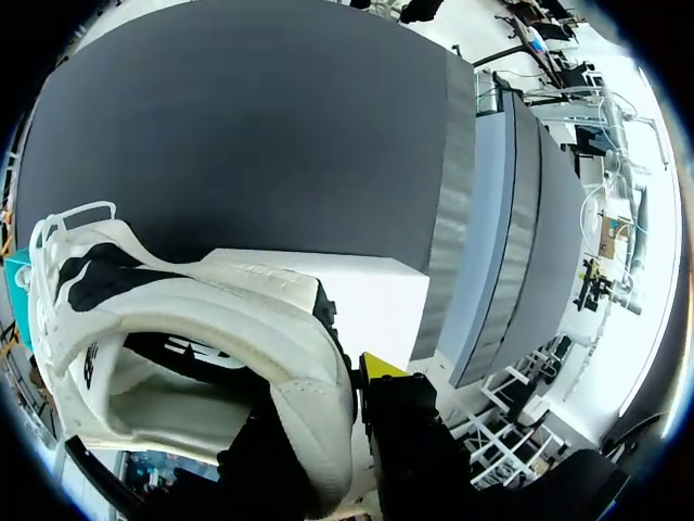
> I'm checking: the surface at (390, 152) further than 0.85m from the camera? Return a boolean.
False
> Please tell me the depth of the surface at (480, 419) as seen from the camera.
Approx. 2.714m
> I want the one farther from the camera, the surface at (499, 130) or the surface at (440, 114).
The surface at (499, 130)
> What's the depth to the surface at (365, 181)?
Approx. 0.449m
